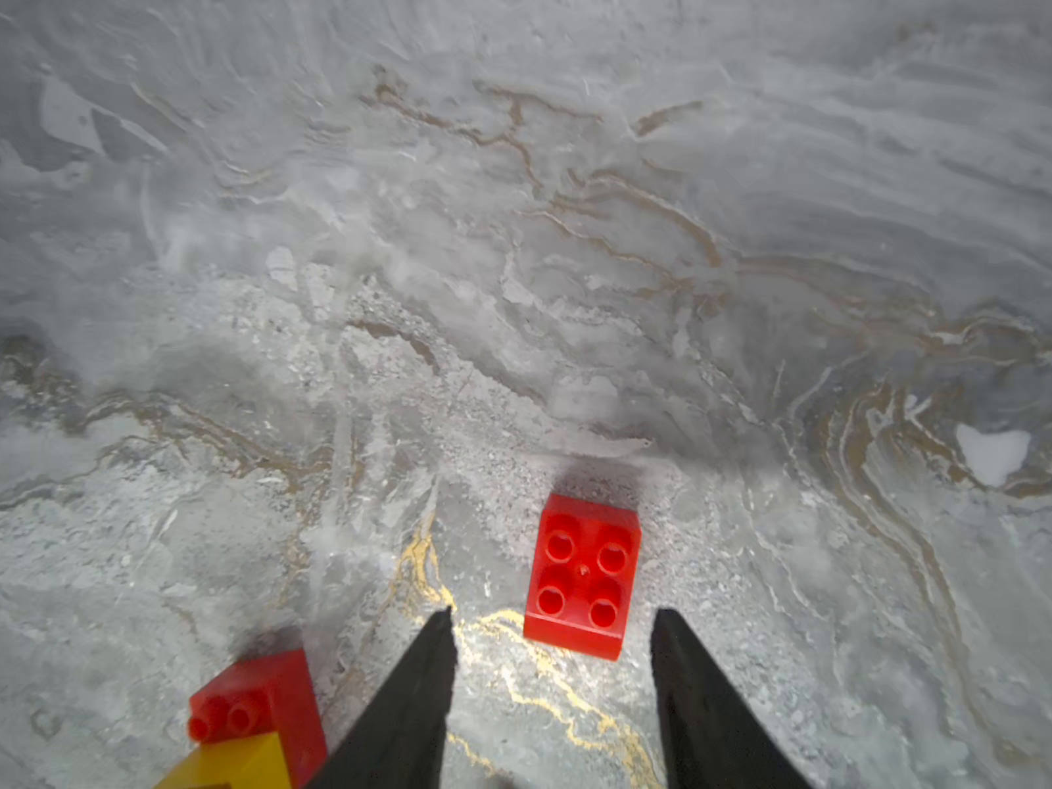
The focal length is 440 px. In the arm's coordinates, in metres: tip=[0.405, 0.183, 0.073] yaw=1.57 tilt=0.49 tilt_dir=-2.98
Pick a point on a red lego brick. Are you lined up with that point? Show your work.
Red lego brick: at (588, 535)
Going straight down, the gripper lands at: (572, 562)
Gap right in the image ≈ 0.004 m
Gap up in the image ≈ 0.008 m
Image right, in the arm's axes = (cos(yaw), sin(yaw)) = (cos(1.57), sin(1.57)) = (0.001, 1.000)
Image up, in the arm's axes = (-sin(yaw), cos(yaw)) = (-1.000, 0.001)
Move = gap right × image right + gap up × image up = 0.004 × (0.001, 1.000) + 0.008 × (-1.000, 0.001) = (-0.008, 0.004) m
New position = tip + move = (0.405, 0.183) + (-0.008, 0.004) = (0.397, 0.187) m
Length of the move = √((-0.008)² + 0.004²) = 0.009 m
Lined up (within 0.02 m)? 0.009 < 0.02, so yes
